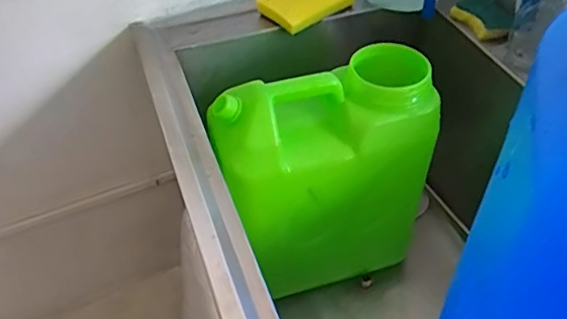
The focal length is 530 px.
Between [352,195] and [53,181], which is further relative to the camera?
[53,181]

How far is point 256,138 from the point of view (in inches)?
27.28

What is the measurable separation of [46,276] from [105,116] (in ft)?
1.406

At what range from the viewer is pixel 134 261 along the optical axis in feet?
4.212

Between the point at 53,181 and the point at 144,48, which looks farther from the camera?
the point at 53,181

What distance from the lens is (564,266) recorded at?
166mm

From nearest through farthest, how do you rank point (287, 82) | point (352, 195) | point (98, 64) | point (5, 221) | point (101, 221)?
point (287, 82), point (352, 195), point (98, 64), point (5, 221), point (101, 221)

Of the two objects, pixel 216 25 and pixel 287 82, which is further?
pixel 216 25

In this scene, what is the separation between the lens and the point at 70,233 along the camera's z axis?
1.121 meters

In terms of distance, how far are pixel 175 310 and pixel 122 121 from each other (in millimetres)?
555

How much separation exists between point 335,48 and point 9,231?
71.7 centimetres

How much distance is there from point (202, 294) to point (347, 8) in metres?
0.580

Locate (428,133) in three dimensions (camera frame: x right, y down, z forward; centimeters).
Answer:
(21.1, -3.7, 77.3)

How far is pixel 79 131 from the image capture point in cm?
99.0

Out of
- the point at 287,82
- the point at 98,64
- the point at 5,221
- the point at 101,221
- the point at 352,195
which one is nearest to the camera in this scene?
the point at 287,82

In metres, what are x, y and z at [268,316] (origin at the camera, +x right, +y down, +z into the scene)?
(-0.014, 0.150, 0.510)

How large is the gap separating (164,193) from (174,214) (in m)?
0.087

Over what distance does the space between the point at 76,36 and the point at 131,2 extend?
11.9 cm

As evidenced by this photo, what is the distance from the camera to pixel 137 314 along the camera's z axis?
131.1cm

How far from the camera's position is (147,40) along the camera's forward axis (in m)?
0.866

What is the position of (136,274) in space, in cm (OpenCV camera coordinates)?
(-36.2, 28.2, 131.4)

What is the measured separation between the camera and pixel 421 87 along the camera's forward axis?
0.739m

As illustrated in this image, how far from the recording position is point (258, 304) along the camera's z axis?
1.702 ft
